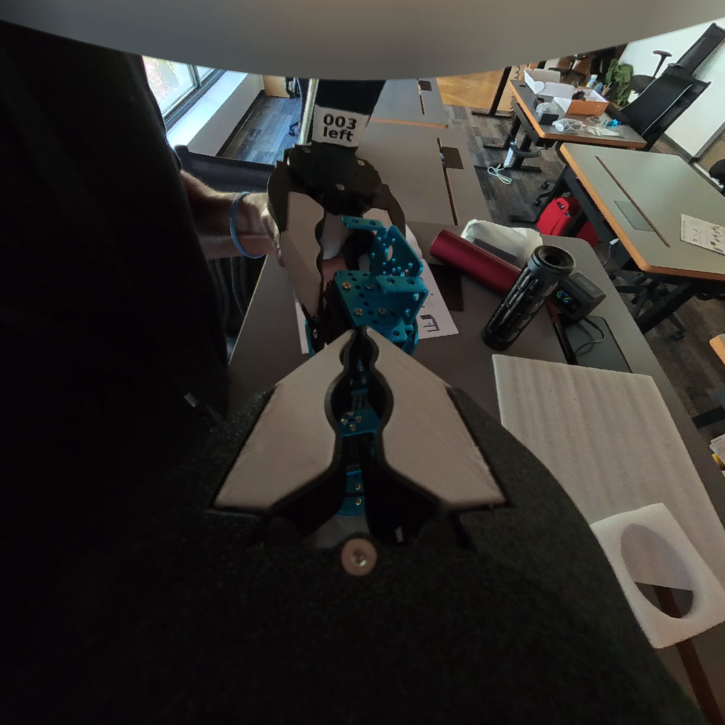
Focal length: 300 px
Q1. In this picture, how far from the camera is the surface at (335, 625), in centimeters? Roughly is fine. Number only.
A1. 4

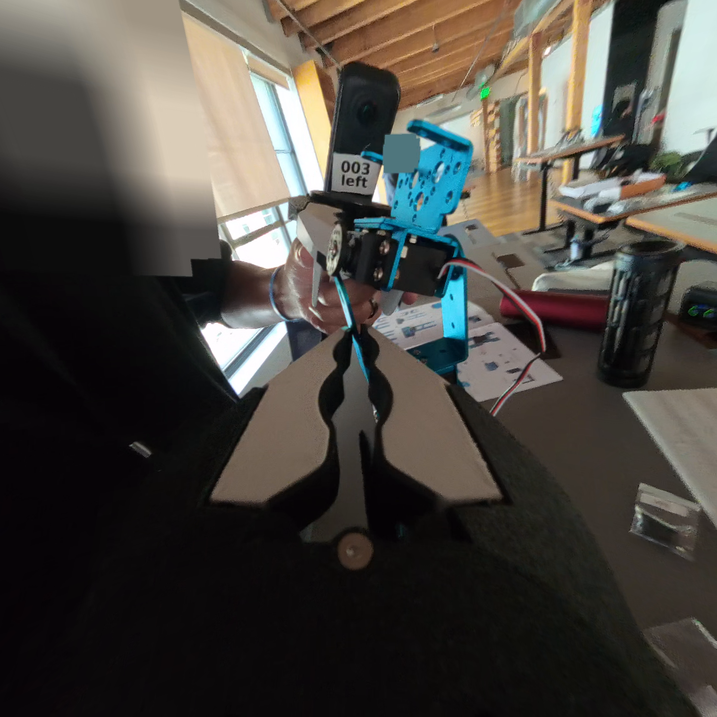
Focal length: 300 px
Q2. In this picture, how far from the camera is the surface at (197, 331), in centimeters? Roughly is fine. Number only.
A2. 33

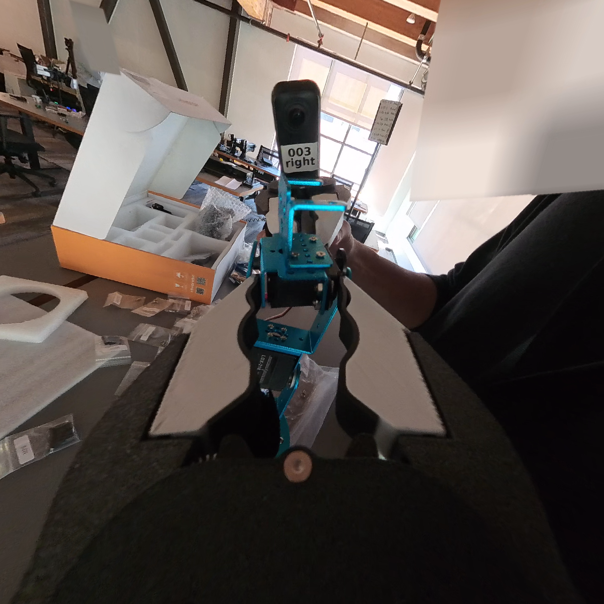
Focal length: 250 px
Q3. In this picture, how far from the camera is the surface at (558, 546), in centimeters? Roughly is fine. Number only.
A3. 15

